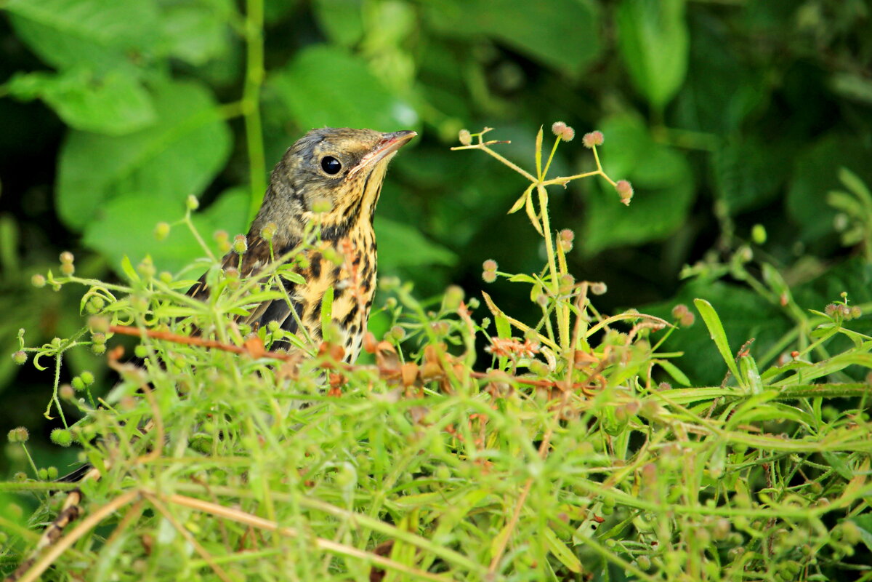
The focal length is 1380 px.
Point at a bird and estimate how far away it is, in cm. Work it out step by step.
Position in the image: (337, 232)
Edges: (78, 481), (374, 132)
Apparent size = sqrt((374 - 78)^2 + (481 - 132)^2) = 458 px
Actual size ≈ 17.8 cm
Distance from the camera = focal length * actual size / apparent size = 1380 * 17.8 / 458 = 53.6 cm
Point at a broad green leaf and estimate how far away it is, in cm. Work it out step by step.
Position in the image: (144, 158)
Edges: (57, 202), (222, 121)
Apparent size = sqrt((222 - 57)^2 + (202 - 121)^2) = 184 px
Actual size ≈ 8.1 cm
Distance from the camera = focal length * actual size / apparent size = 1380 * 8.1 / 184 = 60.8 cm
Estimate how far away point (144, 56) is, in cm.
59.4
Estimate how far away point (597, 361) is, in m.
0.345
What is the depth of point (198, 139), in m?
0.606
